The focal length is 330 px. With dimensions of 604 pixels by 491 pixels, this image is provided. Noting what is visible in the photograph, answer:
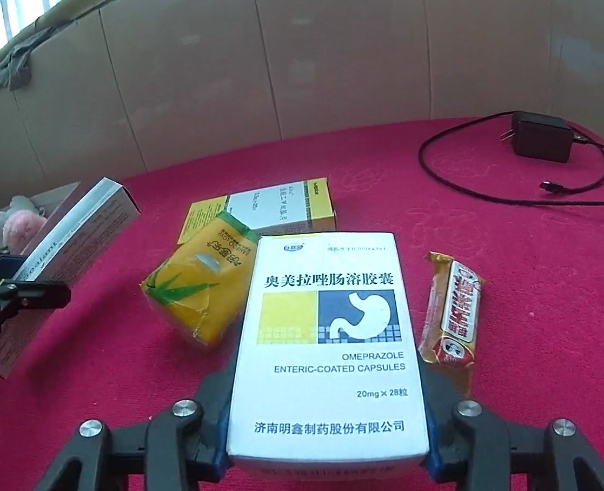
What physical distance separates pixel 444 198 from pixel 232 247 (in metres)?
0.174

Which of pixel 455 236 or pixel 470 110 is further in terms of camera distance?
pixel 470 110

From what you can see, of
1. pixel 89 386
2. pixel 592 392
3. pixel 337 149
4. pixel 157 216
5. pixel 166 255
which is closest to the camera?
pixel 592 392

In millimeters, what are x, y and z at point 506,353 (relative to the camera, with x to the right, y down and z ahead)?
(104, 55, 141)

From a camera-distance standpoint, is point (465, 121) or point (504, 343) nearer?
point (504, 343)

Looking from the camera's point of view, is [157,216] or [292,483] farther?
[157,216]

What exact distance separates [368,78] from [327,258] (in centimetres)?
33.8

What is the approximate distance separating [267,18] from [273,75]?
74 millimetres

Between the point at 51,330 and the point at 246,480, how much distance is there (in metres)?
0.218

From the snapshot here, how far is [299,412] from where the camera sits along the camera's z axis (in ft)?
0.254

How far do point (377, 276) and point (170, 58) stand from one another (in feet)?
1.271

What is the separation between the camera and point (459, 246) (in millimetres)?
209

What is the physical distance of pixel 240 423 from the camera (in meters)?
0.076

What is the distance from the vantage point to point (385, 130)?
0.387 m

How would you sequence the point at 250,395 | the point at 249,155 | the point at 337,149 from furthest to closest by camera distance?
the point at 249,155
the point at 337,149
the point at 250,395

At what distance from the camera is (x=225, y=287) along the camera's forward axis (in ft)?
0.588

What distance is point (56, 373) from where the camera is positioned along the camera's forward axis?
18.3cm

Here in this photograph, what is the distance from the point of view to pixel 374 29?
1.080 feet

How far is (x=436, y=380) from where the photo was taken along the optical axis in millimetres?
84

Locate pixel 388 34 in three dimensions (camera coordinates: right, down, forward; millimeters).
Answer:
(98, -255, 332)

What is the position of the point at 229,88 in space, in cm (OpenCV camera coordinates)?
(-9.2, -19.3, 37.3)

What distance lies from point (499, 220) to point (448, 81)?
0.805ft

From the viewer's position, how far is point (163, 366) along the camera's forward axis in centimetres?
17.8
